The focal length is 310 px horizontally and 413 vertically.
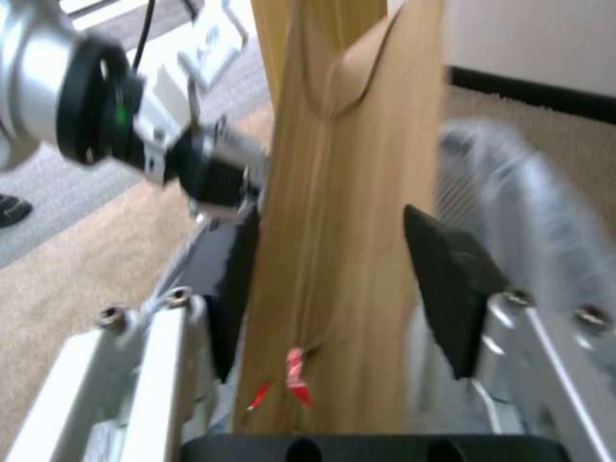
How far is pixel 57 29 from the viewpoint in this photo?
0.595 feet

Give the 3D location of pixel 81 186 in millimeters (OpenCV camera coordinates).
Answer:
(-938, -146, 1258)

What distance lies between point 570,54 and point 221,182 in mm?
989

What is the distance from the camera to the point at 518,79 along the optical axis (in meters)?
0.908

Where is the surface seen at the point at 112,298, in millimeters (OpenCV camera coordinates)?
(-495, 122, 770)

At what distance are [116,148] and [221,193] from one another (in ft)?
0.227

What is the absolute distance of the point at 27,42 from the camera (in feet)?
0.576

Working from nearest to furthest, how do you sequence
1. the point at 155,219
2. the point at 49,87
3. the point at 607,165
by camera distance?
the point at 49,87 → the point at 607,165 → the point at 155,219

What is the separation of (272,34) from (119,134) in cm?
57.1

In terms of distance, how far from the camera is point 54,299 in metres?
0.818

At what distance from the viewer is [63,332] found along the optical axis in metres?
0.733

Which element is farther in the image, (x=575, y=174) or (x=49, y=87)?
(x=575, y=174)

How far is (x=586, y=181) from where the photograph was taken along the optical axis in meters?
0.663

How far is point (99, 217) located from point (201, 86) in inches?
41.45

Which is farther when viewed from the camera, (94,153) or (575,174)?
(575,174)

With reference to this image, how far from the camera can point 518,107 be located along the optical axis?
888mm

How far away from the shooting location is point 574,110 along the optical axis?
31.97 inches

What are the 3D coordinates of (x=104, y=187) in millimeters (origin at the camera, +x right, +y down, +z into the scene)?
(-816, -139, 1216)

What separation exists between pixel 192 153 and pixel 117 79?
2.21 inches

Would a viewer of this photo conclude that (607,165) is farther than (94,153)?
Yes

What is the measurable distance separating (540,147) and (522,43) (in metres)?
0.260

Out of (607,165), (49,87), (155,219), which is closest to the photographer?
(49,87)

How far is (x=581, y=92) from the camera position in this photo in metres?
0.797
